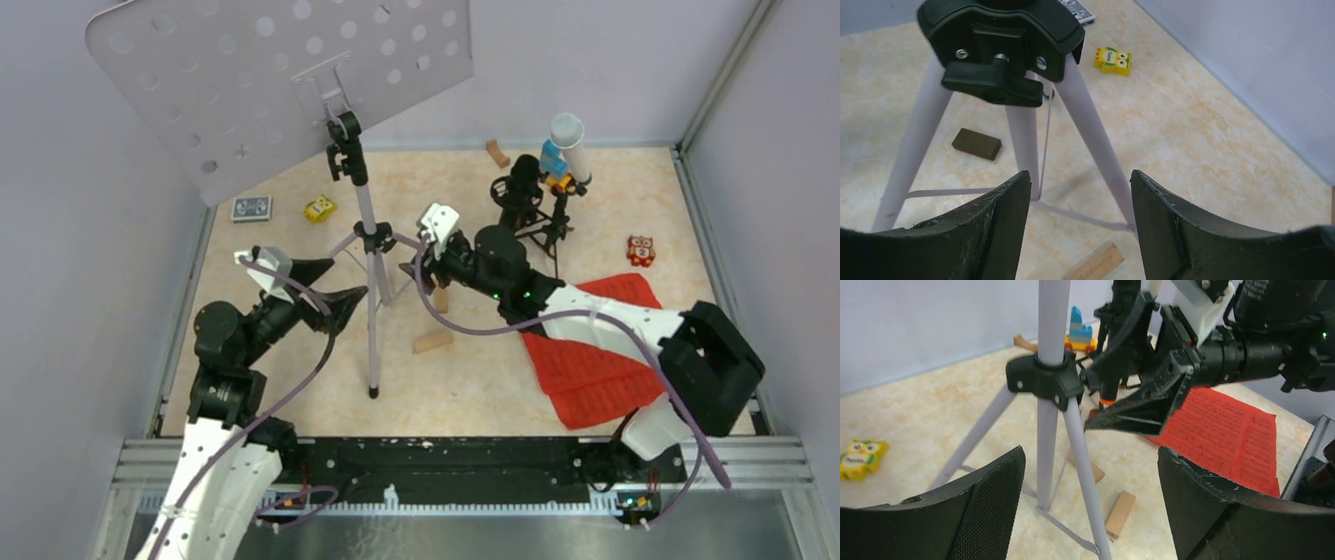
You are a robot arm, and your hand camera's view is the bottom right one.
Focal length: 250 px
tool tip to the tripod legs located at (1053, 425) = 9 centimeters.
